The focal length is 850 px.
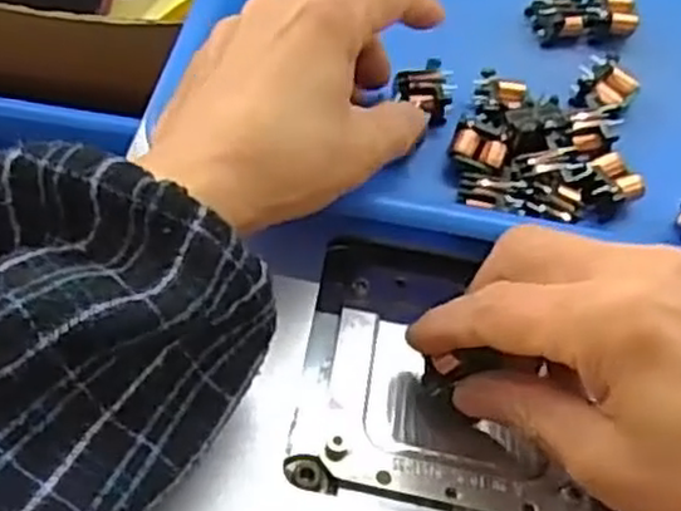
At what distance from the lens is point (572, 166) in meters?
0.31

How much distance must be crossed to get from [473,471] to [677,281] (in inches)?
3.44

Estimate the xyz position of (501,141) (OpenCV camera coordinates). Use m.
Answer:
(0.058, -0.042, 0.318)

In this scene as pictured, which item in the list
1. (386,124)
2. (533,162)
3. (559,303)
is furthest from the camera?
(533,162)

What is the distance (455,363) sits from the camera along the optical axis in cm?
26.1

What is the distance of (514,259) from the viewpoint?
0.24 meters

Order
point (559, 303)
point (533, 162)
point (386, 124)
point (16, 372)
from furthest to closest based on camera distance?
point (533, 162) > point (386, 124) > point (559, 303) > point (16, 372)

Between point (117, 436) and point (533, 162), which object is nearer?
point (117, 436)

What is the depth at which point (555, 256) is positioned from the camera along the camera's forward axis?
9.20 inches

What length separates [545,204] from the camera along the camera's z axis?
0.975 ft

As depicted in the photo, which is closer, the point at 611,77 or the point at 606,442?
the point at 606,442

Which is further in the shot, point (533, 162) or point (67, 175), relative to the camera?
point (533, 162)

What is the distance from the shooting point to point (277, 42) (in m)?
0.25

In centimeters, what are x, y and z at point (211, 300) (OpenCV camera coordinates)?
(-3.1, 1.1, 20.3)

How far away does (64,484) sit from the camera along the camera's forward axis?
18.7cm

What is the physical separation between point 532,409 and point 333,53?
0.12 metres

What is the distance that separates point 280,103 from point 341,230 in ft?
0.23

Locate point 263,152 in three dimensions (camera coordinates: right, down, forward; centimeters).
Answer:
(-2.2, -2.9, 23.6)

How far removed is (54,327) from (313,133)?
0.313ft

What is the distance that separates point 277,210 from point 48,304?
0.250 ft

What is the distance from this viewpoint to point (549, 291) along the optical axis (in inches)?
8.49

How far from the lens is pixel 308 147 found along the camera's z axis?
24.4cm

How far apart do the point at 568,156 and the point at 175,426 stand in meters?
0.18
